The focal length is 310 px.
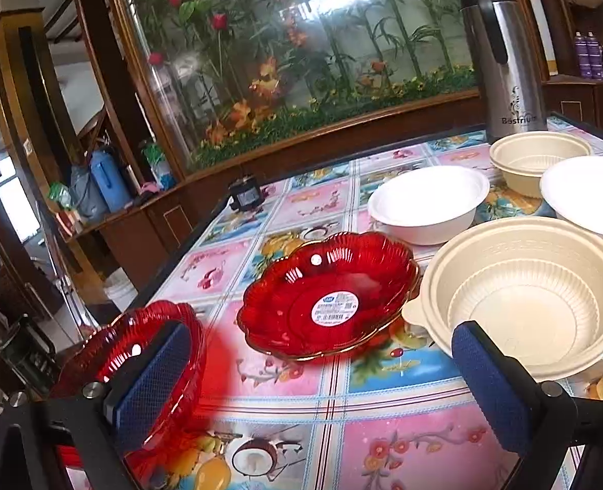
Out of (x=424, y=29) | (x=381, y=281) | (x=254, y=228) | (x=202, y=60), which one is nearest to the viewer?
(x=381, y=281)

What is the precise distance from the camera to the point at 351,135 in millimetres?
1225

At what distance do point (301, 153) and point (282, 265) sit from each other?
1.061 metres

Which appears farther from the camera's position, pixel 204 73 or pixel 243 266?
pixel 204 73

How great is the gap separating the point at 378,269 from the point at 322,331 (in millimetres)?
78

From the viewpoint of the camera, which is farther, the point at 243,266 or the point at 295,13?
the point at 295,13

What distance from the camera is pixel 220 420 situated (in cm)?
20.6

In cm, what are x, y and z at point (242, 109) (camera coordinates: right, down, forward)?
(-26.7, -59.2, 128.0)

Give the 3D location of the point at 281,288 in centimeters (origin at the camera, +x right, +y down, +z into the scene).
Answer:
(-2.0, 4.4, 31.2)

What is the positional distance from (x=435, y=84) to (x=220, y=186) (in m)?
1.082

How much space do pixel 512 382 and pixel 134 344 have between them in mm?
341

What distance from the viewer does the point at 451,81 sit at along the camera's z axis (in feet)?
3.591

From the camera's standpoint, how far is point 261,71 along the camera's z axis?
1.197 meters

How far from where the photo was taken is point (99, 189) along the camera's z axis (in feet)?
4.926

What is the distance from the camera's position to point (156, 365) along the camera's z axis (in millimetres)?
84

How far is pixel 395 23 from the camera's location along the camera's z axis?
103.3cm

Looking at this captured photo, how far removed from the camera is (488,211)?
30.7cm

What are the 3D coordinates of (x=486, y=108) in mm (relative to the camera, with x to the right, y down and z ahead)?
(322, -237, 441)

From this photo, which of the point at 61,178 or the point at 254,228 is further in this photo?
the point at 61,178

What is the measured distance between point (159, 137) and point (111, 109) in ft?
1.133

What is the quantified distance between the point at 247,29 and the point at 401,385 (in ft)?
4.615

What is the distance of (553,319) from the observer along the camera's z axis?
165mm

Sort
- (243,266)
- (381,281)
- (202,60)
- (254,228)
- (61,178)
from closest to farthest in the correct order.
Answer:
(381,281) → (243,266) → (254,228) → (202,60) → (61,178)
